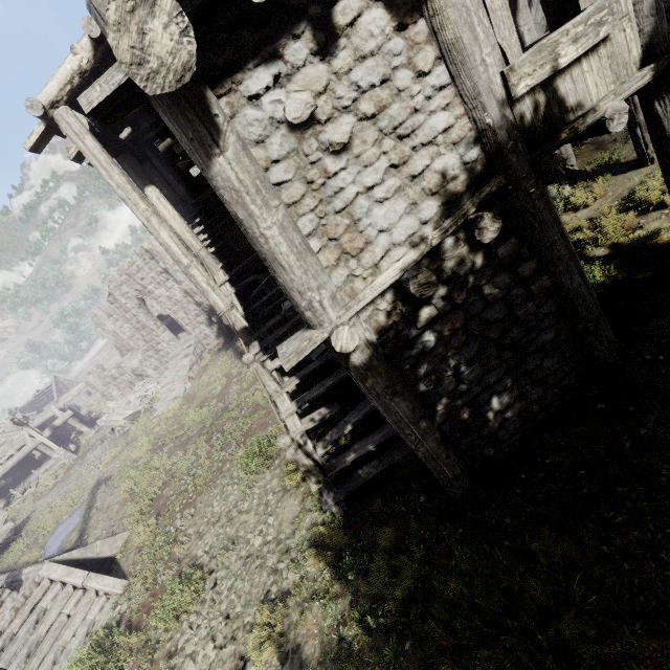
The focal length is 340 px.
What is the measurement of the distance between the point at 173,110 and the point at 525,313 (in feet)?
14.4

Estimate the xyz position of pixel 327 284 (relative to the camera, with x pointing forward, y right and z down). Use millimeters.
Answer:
(3639, -85, -551)

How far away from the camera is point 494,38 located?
350 cm

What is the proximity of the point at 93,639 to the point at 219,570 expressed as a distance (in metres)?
3.91

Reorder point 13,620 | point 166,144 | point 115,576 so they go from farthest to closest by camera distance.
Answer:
point 166,144 → point 115,576 → point 13,620

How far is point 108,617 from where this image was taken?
27.3ft

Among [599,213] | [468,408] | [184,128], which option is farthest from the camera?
[599,213]

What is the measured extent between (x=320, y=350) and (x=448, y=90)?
227 inches

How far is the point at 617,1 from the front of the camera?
11.9 feet

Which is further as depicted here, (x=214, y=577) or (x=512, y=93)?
(x=214, y=577)

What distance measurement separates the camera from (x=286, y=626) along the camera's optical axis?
5531 millimetres

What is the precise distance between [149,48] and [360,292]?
8.49 feet

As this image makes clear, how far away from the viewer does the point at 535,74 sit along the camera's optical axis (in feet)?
11.8

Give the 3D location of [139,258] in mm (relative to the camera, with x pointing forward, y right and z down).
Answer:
(20094, -11711, -4615)

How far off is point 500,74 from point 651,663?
224 inches

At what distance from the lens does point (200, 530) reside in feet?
29.1

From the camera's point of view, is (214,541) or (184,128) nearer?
(184,128)

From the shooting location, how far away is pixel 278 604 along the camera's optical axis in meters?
5.73

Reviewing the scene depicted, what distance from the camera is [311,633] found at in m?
5.19

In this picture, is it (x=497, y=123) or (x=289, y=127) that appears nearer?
(x=289, y=127)

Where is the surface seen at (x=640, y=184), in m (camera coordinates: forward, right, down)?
(6.91, 6.29, -3.10)

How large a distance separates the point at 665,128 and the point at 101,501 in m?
20.2

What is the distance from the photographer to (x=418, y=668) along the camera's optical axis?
3.90 metres
